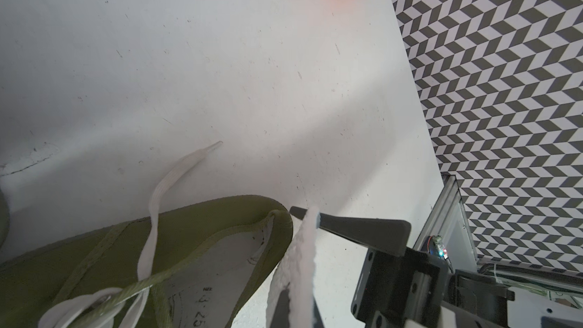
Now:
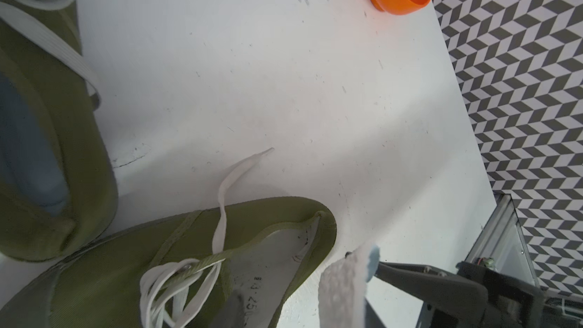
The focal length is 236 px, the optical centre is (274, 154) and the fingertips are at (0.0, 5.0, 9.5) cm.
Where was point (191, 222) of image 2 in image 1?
[114, 238]
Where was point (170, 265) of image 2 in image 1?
[80, 300]
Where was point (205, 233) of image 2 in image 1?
[132, 251]
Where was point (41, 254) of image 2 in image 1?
out of view
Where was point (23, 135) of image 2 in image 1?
out of view
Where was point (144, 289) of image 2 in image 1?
out of view
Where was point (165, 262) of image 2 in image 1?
[75, 295]
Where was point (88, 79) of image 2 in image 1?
out of view
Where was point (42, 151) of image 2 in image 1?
out of view
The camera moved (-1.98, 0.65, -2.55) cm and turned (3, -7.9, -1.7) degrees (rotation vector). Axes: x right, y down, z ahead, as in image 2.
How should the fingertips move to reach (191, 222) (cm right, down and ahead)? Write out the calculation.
Match in image 1: (114, 238)
Lens distortion: small
With the camera's turn undone = (114, 238) rotated by (-3, 7.9, 1.7) degrees = (153, 241)
Shift in x = 153 - 191 = -38 px
Pixels from centre = 153 - 274 = -121 px
Depth = (focal length * move right - pixels from centre * move ahead) / shift = (236 * (-1.98) - (-121) * (-2.55)) / (-38) = (-467.28 - 308.55) / (-38) = -775.83 / (-38) = 20.4 cm
Right of the camera ~ -7.2 cm
Down from the camera ~ 5.5 cm
Offset = (right, down, depth) - fingertips = (-7.2, 5.5, 20.4) - (0.0, 5.0, 9.5) = (-7.2, 0.5, 10.9) cm
Would the fingertips close on that exact spot? no
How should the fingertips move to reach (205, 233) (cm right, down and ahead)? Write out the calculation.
Match in image 1: (132, 251)
Lens distortion: small
With the camera's turn undone = (132, 251) rotated by (-3, 7.9, 1.7) degrees = (168, 255)
Shift in x = 168 - 205 = -37 px
Pixels from centre = 168 - 274 = -106 px
Depth = (focal length * move right - pixels from centre * move ahead) / shift = (236 * (-1.98) - (-106) * (-2.55)) / (-37) = (-467.28 - 270.3) / (-37) = -737.58 / (-37) = 19.9 cm
Right of the camera ~ -5.9 cm
Down from the camera ~ 6.2 cm
Offset = (right, down, depth) - fingertips = (-5.9, 6.2, 19.9) - (0.0, 5.0, 9.5) = (-5.9, 1.2, 10.4) cm
Would the fingertips close on that exact spot? no
